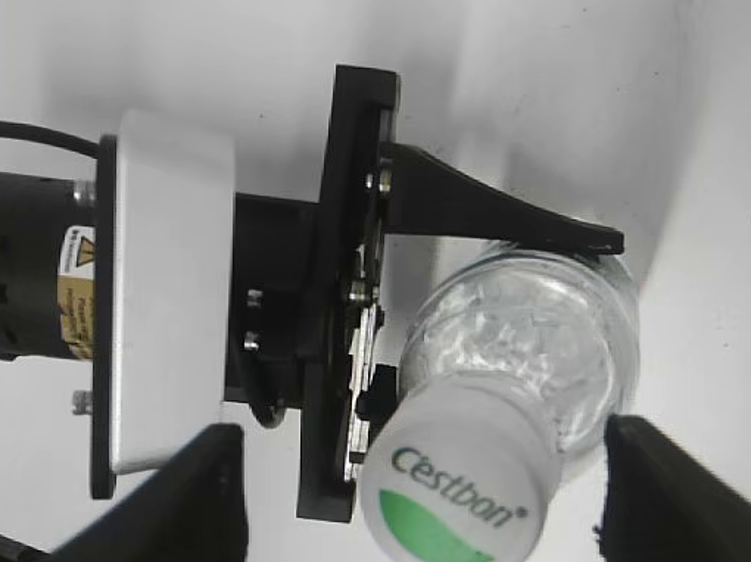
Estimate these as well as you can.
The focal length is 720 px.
Prompt: What is the distance that the fingertips are from the bottle shoulder located at [526, 337]? (in m)
Response: 0.055 m

Prompt: By how much, and which way, is the cap located at [463, 498] off to the side of the gripper? (in m)
Response: right by 0.006 m

